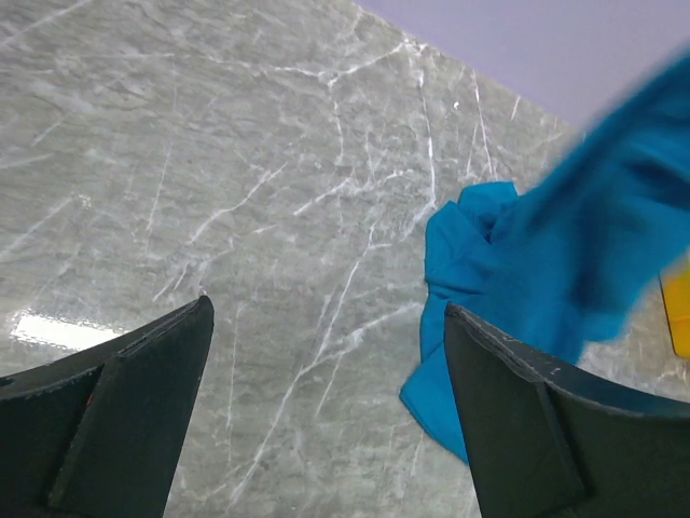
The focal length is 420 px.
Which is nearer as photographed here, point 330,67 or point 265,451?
point 265,451

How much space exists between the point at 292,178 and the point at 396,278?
14.6 centimetres

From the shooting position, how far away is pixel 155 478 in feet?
0.35

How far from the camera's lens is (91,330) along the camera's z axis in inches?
11.91

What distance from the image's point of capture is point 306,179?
0.43m

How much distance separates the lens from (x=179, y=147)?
1.245ft

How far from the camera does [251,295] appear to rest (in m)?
0.36

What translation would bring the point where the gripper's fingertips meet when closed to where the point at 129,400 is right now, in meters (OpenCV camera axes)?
(-0.042, 0.013, -0.056)

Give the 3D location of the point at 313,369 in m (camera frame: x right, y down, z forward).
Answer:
(-0.026, 0.093, 0.365)

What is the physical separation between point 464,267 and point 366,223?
119 mm

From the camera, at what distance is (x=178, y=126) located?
0.39 meters

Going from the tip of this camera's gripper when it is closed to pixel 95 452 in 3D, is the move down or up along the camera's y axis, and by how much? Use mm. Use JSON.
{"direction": "down", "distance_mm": 19}

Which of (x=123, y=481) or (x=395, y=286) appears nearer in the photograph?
(x=123, y=481)

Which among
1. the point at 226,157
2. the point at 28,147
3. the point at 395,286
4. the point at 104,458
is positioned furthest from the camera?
the point at 395,286

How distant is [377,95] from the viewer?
1.691 feet

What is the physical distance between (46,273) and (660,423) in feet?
1.17

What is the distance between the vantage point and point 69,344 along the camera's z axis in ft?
0.96

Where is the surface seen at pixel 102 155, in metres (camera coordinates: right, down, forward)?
(-0.200, -0.088, 0.347)

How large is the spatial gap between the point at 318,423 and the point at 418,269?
0.630 feet

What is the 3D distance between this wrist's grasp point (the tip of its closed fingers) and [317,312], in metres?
0.24

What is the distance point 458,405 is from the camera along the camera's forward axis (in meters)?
0.13

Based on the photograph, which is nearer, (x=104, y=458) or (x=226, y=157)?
(x=104, y=458)

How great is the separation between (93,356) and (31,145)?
1.052ft

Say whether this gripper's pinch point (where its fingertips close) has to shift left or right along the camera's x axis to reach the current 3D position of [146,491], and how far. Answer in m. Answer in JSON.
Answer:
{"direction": "left", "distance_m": 0.042}

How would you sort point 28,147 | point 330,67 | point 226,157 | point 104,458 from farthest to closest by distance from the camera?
point 330,67, point 226,157, point 28,147, point 104,458

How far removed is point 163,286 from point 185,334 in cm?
23.1

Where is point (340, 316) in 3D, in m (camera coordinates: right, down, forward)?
(-0.003, 0.051, 0.394)
